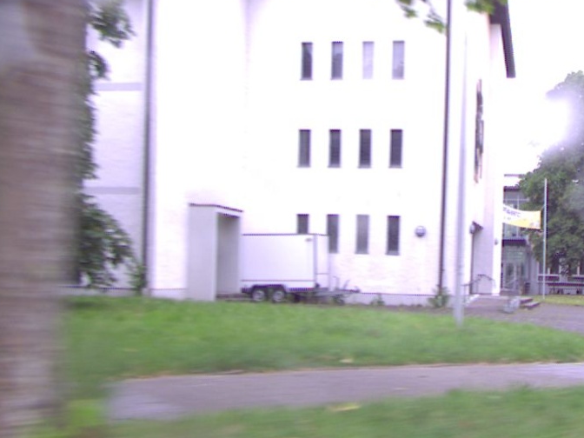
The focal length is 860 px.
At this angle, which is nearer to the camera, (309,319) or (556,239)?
(309,319)

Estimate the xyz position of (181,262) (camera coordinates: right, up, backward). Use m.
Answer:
(-3.34, -1.32, -27.74)

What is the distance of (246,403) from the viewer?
23.6 ft

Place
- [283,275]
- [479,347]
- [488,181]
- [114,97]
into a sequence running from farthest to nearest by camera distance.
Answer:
[488,181] > [283,275] > [114,97] > [479,347]

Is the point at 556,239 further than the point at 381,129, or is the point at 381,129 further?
the point at 556,239

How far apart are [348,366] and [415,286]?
19.5 meters

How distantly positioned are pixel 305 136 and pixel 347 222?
3400mm

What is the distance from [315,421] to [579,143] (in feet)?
168

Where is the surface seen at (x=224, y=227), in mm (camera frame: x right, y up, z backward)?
(-2171, -305, -29974)

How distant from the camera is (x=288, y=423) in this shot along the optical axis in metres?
6.39

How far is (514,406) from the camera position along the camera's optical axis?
25.0ft

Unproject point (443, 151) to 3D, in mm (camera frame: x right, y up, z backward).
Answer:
(5282, 2271, -29872)

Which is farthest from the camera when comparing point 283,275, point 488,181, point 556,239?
point 556,239

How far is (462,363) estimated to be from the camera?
11629mm

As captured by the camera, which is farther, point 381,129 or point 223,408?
point 381,129

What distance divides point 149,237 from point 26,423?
21776mm

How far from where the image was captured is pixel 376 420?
265 inches

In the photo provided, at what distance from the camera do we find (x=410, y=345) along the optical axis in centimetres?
1217

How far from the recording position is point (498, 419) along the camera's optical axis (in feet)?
21.9

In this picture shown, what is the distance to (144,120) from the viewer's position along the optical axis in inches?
1042

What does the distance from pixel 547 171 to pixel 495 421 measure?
51.1 meters

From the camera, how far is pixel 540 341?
13.6m

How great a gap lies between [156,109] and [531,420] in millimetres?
21062
